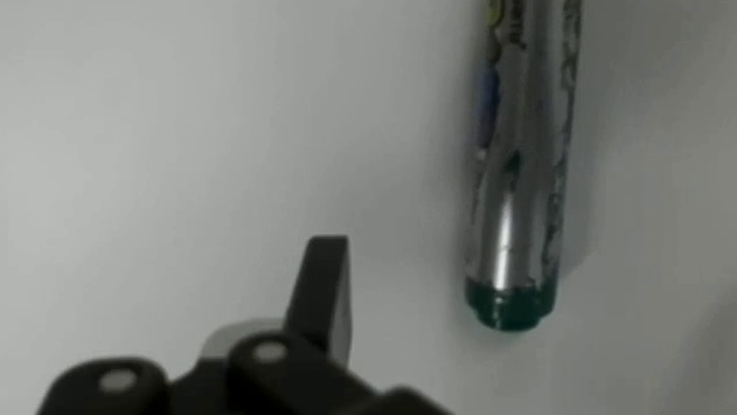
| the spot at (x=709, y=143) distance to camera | 7.1 inches |
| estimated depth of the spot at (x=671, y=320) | 7.8 inches |
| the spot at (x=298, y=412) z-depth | 4.1 inches |
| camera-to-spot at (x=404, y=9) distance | 6.9 inches |
